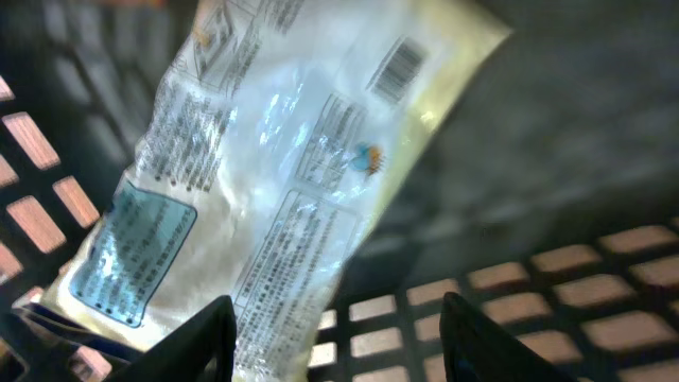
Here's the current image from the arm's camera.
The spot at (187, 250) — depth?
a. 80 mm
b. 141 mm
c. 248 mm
b. 141 mm

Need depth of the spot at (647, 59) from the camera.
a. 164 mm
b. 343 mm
a. 164 mm

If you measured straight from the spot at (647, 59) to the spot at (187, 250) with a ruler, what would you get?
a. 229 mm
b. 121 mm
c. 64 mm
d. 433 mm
a. 229 mm

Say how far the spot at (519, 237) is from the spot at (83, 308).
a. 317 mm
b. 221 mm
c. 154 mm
b. 221 mm

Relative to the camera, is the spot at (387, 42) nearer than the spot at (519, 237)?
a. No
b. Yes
b. Yes

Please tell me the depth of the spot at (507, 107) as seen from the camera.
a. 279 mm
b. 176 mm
b. 176 mm

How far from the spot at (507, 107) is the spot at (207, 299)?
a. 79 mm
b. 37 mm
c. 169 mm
c. 169 mm

